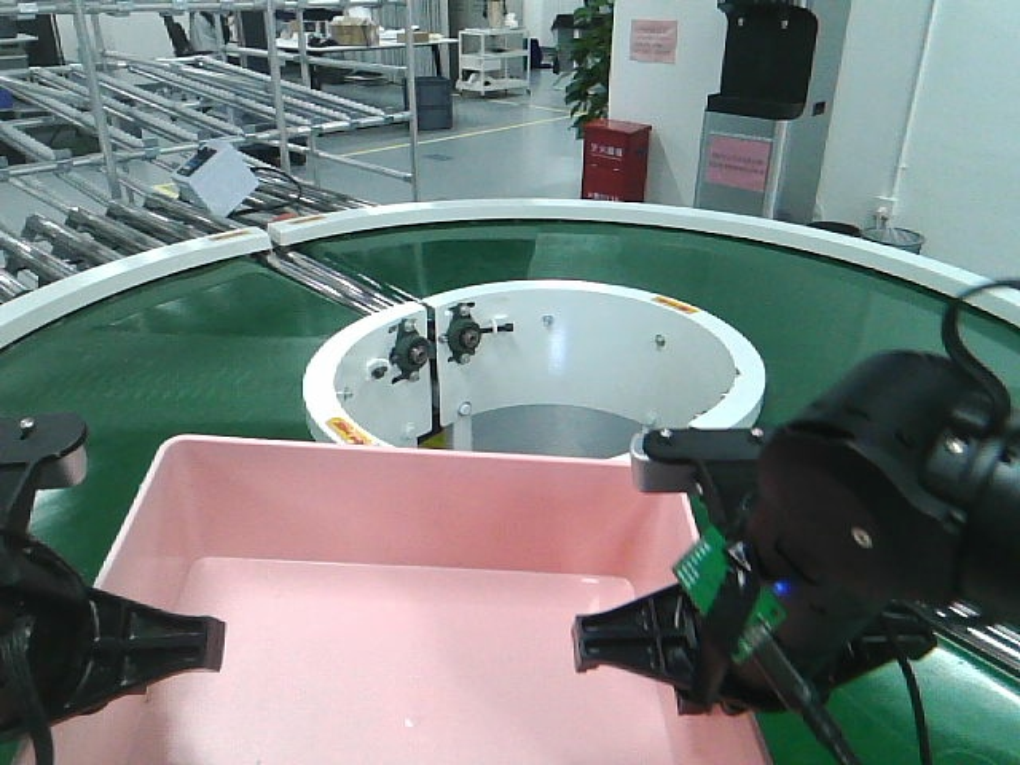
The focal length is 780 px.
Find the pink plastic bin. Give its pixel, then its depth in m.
(380, 600), 0.514 m
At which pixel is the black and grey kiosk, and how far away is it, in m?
(756, 156), 3.320 m
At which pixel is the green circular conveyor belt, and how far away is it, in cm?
(230, 353), 119.4 cm
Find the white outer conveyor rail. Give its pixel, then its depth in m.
(37, 309), 1.259 m
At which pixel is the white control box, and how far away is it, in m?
(211, 172), 1.995 m
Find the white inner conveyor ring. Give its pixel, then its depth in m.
(557, 365), 1.408 m
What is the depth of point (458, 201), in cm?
180.7
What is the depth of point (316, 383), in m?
1.029
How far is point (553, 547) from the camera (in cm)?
53.9
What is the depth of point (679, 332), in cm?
124.3
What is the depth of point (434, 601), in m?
0.518
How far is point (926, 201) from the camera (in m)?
3.313
